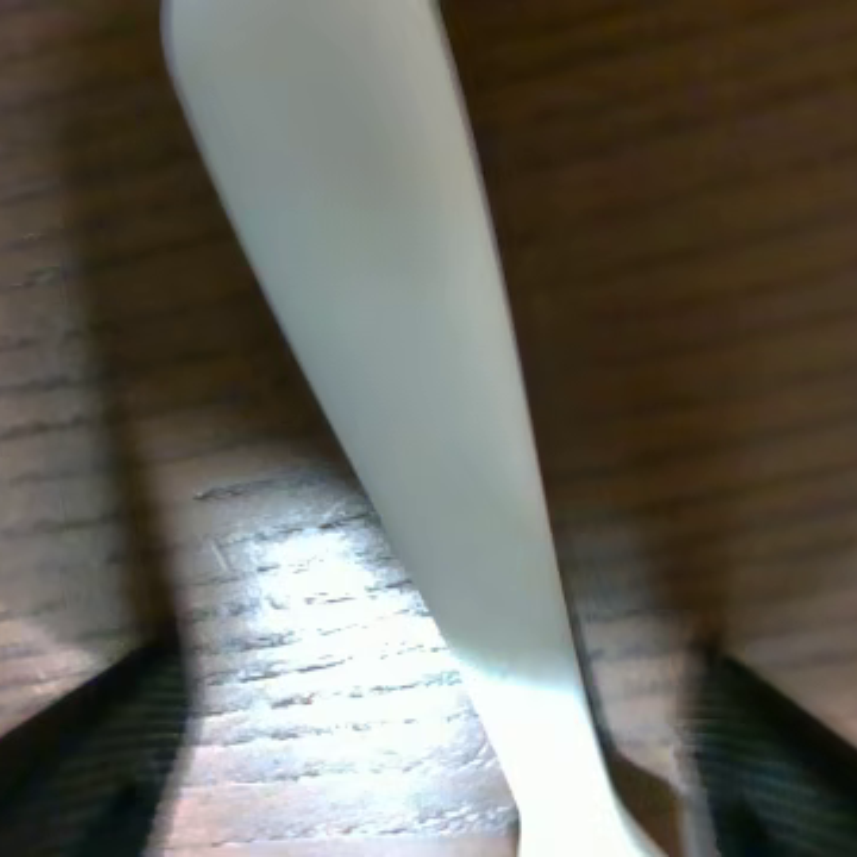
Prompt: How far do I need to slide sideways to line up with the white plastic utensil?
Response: 1.0 centimeters left.

